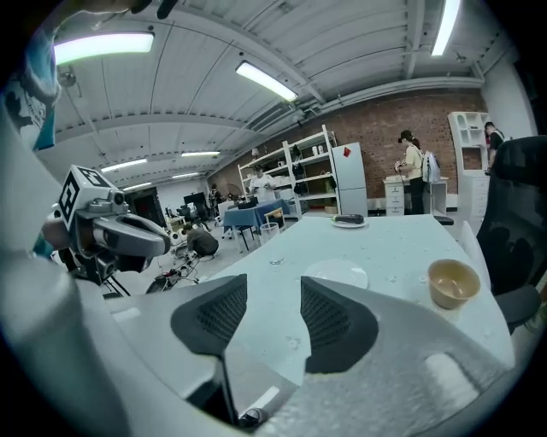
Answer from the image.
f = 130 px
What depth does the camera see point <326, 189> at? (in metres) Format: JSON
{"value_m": 3.10}
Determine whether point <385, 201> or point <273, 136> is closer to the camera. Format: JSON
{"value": "point <385, 201>"}
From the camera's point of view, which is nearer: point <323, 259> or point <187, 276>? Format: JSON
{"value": "point <323, 259>"}
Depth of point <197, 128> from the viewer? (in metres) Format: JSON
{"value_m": 2.62}
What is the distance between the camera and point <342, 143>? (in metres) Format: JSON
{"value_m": 2.55}
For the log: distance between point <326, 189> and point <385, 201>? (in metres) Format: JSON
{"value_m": 1.39}
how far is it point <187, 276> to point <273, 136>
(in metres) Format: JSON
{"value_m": 4.07}
